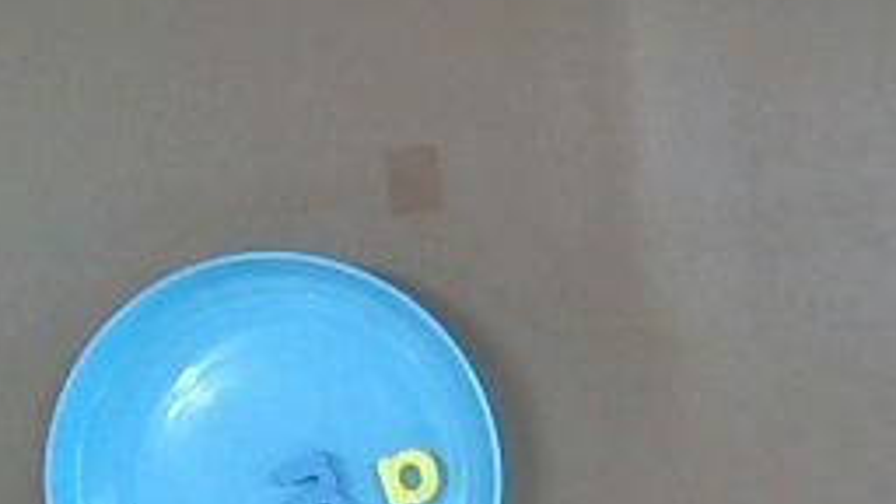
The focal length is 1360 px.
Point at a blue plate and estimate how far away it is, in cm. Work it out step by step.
Pixel: (274, 463)
Edge pixels: (47, 479), (502, 479)
Span in pixels = 502 − 47 = 455 px
Real span ≈ 19.7 cm
Depth = focal length × real span ÷ span in pixels = 1360 × 19.7 ÷ 455 = 58.9 cm
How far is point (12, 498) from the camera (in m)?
0.61
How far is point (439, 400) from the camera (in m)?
0.60
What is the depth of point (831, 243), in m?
0.61
